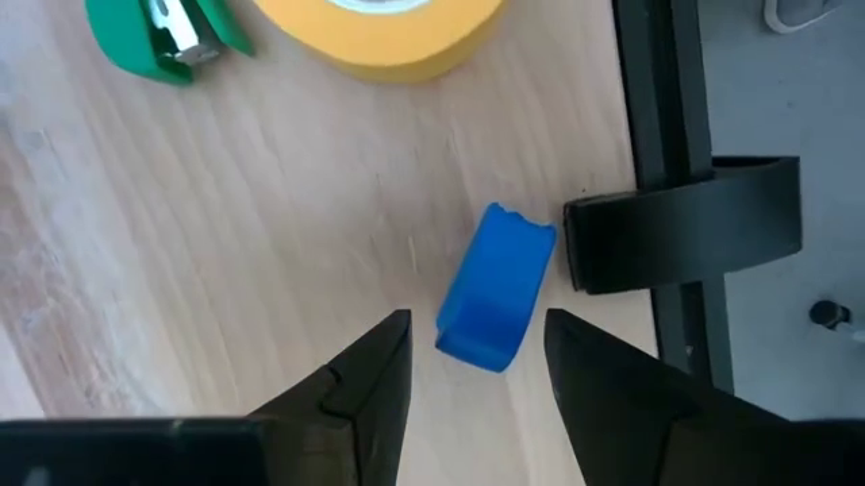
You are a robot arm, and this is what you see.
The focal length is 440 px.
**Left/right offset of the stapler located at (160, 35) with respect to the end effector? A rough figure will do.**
The arm's lateral step to align the jaws with the stapler located at (160, 35) is 72 mm left.

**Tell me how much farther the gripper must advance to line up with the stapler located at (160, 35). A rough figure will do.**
Moving straight along its axis, the tool tip reaches the level of the stapler located at (160, 35) after 11 mm.

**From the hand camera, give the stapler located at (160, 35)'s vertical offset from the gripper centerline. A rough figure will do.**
Measured in the wrist cam image, the stapler located at (160, 35)'s vertical distance from the end effector's aim line is 67 mm up.

